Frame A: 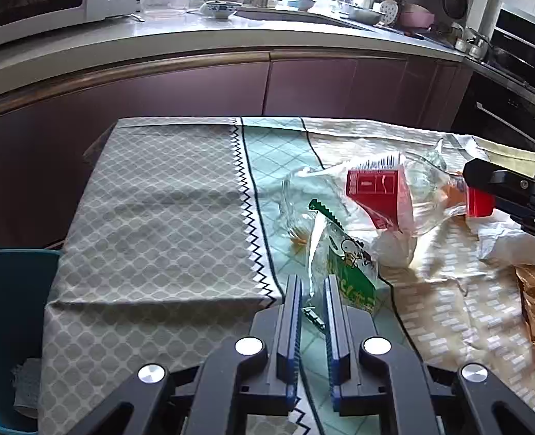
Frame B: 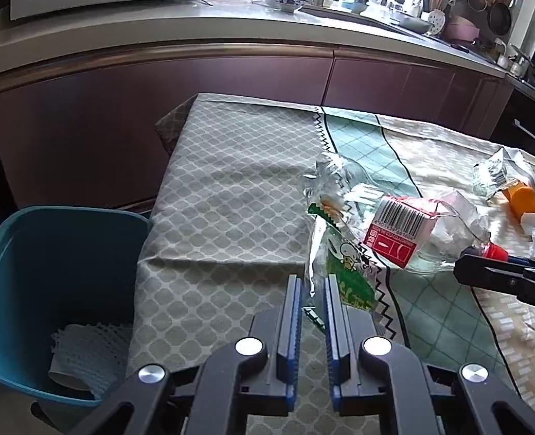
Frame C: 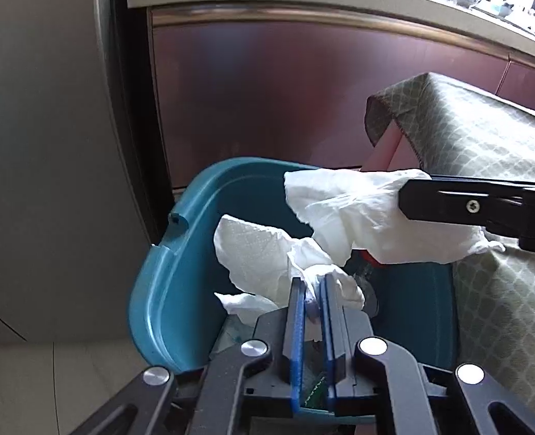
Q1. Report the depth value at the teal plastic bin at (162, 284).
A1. 188 mm.

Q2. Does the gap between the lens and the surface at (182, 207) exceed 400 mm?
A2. No.

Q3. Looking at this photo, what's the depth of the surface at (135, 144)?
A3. 434 mm.

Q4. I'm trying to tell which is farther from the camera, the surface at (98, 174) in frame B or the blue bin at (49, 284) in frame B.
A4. The surface at (98, 174) in frame B.

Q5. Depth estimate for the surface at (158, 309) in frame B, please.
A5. 172 mm.

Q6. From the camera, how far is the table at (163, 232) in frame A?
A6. 245 mm.

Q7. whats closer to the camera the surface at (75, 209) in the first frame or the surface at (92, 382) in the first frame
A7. The surface at (92, 382) in the first frame.

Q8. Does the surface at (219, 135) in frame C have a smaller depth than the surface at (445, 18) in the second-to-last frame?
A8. Yes.

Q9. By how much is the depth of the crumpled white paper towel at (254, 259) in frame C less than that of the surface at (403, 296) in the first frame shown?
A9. 81 mm.

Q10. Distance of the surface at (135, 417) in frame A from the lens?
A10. 56 mm.

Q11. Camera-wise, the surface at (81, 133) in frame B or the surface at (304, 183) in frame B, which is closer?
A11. The surface at (304, 183) in frame B.

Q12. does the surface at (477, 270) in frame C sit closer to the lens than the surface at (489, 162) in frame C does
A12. Yes.

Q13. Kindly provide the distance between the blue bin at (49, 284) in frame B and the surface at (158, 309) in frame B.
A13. 241 mm.

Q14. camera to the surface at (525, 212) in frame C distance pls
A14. 69 mm.

